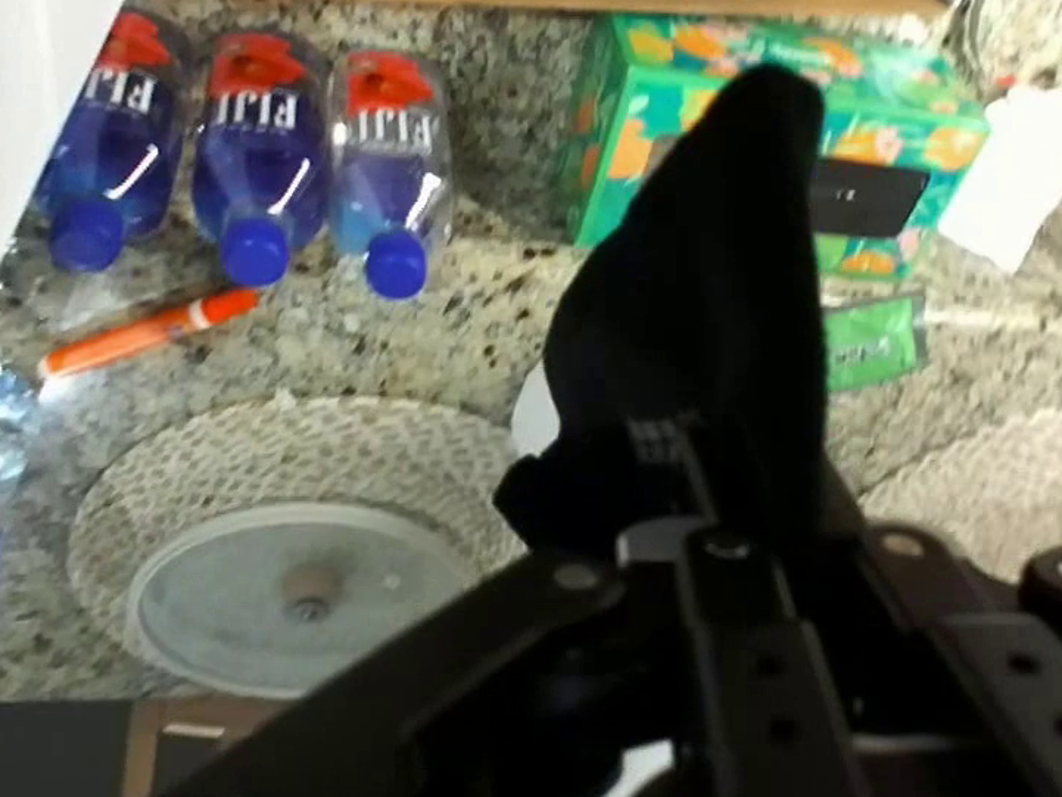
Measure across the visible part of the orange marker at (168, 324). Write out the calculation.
Physical size ≈ 13.0 cm
Opposite edges: (38, 373), (260, 291)
Size in pixels = √((260 − 38)² + (373 − 291)²) = 237 px
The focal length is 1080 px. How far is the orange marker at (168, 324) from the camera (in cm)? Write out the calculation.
Depth = focal length × physical size / size in pixels = 1080 × 13.0 / 237 = 59.2 cm
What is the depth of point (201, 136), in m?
0.534
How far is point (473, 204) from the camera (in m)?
0.649
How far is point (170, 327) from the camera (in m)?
0.588
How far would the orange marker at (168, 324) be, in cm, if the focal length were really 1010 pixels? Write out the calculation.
Depth = focal length × physical size / size in pixels = 1010 × 13.0 / 237 = 55.4 cm
